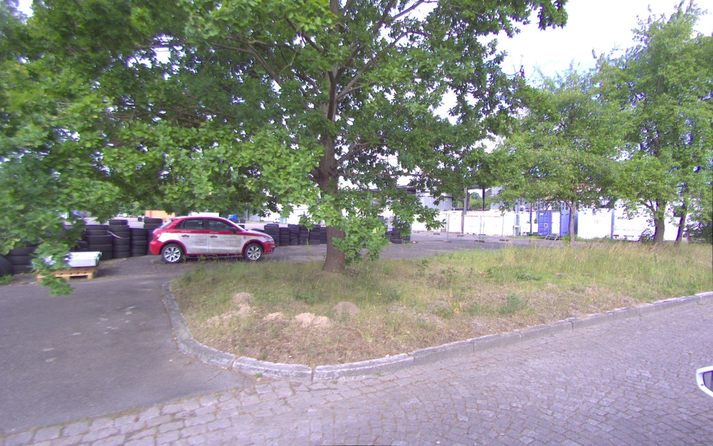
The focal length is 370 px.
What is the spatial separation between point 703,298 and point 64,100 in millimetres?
12072

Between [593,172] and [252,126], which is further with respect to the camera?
[593,172]

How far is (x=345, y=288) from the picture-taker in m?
6.50

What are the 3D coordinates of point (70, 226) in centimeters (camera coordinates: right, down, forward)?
(-288, 0, 365)

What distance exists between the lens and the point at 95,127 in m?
3.62

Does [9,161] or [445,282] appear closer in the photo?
[9,161]

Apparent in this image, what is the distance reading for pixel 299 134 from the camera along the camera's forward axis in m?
4.86

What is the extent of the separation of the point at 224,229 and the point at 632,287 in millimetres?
11060

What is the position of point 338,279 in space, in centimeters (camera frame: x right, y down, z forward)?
(-41, 100, 704)

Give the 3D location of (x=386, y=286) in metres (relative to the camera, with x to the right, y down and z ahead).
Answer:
(0.50, 1.08, 6.76)

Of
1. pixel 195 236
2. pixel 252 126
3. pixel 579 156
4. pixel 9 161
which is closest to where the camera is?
pixel 9 161

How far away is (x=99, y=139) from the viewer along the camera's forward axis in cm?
402

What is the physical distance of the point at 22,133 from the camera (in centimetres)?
379

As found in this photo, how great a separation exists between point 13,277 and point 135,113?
6630mm

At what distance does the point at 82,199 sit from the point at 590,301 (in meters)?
7.62

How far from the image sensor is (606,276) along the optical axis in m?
8.88

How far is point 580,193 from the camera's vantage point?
15.2 m

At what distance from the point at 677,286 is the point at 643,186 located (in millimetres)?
8686

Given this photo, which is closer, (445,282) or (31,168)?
(31,168)

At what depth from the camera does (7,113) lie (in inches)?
142

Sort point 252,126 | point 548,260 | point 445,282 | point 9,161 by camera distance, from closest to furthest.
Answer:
point 9,161, point 252,126, point 445,282, point 548,260

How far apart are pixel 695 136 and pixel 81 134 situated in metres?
19.1

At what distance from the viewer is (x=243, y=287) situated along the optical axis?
6.46 metres
